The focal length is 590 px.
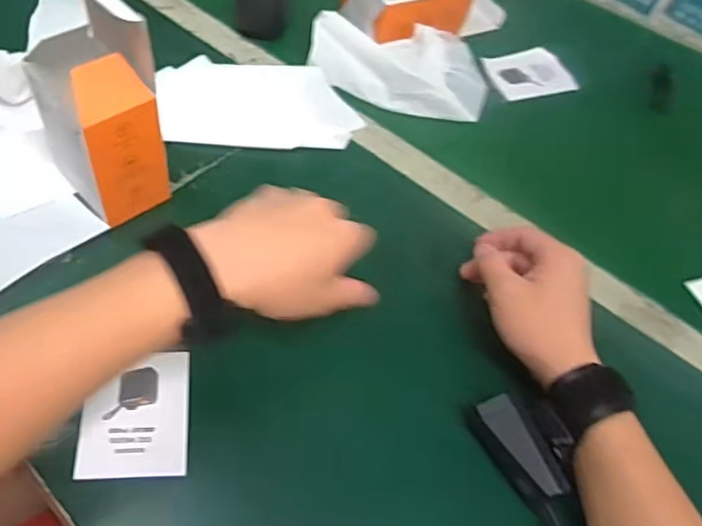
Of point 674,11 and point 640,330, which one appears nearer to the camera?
point 640,330

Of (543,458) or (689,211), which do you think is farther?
(689,211)

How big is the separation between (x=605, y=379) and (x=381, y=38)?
452 mm

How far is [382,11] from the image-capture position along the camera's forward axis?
2.164 ft

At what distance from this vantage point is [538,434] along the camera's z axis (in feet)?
1.30

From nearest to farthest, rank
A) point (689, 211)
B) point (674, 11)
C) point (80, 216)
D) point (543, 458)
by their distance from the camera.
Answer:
point (543, 458)
point (80, 216)
point (674, 11)
point (689, 211)

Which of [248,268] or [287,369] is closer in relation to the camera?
[248,268]

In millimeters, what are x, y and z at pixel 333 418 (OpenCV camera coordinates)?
(-14, 114, 433)

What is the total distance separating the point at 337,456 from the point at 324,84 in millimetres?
390

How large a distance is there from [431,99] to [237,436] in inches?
15.39

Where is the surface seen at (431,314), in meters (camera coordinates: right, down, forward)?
(0.059, 0.039, 0.457)

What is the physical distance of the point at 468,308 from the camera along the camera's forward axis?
477 mm

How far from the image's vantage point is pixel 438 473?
0.40 metres

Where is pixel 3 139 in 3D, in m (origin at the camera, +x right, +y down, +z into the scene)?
(-0.337, -0.120, 0.532)

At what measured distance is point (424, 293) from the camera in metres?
0.47

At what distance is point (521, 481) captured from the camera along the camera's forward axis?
1.287ft

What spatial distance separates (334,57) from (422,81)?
9.8 centimetres

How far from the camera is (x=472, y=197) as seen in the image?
0.57m

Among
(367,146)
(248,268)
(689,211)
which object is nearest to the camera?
(248,268)

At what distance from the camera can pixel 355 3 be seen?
705 mm

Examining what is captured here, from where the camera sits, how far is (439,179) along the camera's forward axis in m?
0.58

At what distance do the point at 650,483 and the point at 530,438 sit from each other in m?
0.07

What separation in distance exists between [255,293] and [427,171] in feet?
1.03
